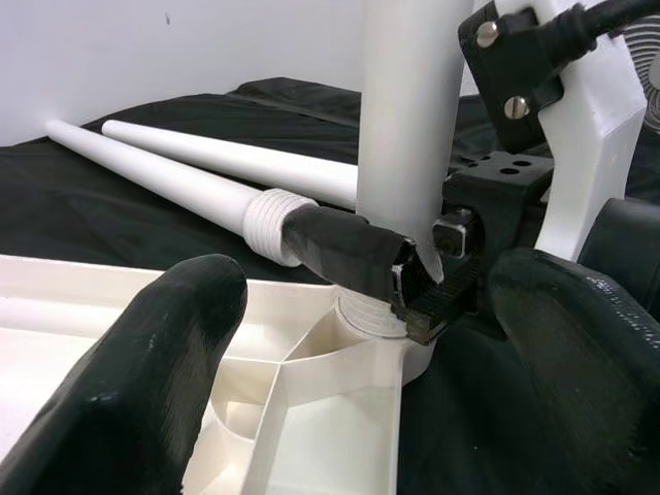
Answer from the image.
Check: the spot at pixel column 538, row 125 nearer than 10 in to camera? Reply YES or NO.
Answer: YES.
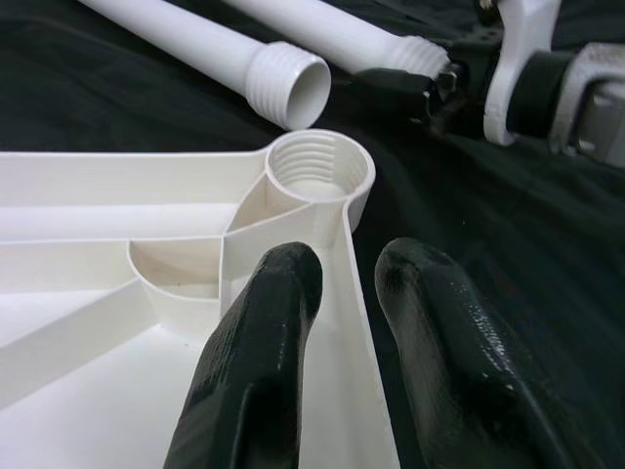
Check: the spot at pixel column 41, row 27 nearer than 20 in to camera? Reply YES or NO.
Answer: YES.
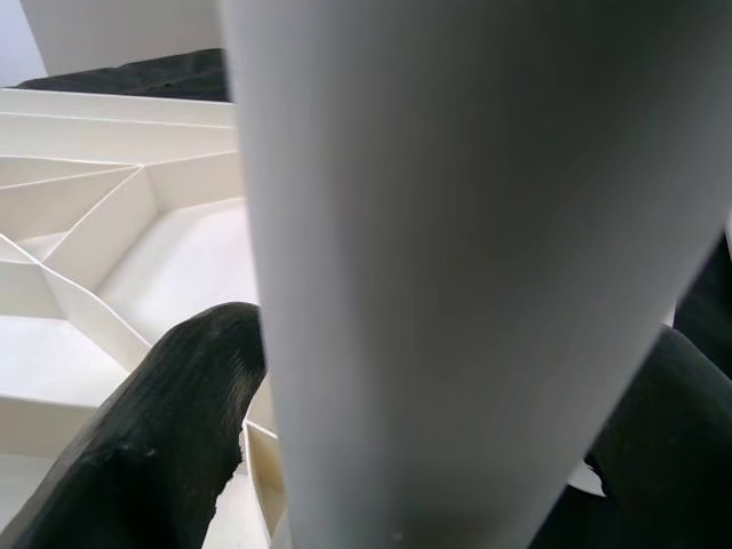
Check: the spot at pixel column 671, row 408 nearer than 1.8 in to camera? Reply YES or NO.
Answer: NO.
